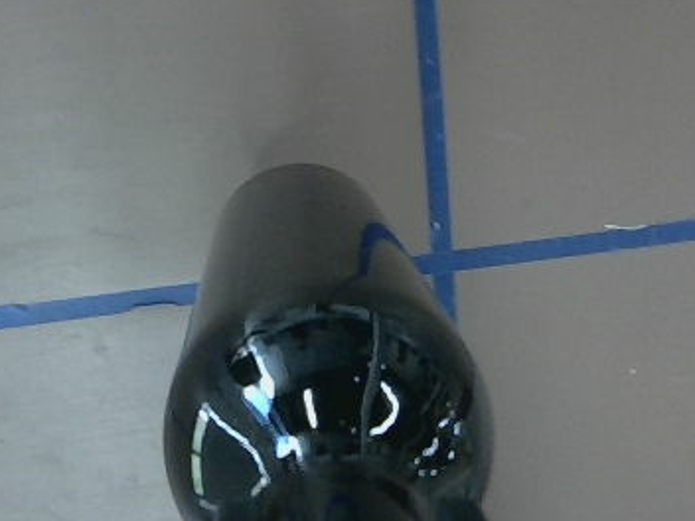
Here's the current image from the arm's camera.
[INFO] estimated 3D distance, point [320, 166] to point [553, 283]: 0.134 meters
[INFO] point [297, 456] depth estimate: 0.177 meters
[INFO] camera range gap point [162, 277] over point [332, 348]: 0.216 meters
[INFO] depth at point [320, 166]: 0.362 meters
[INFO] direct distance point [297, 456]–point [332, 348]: 0.024 meters
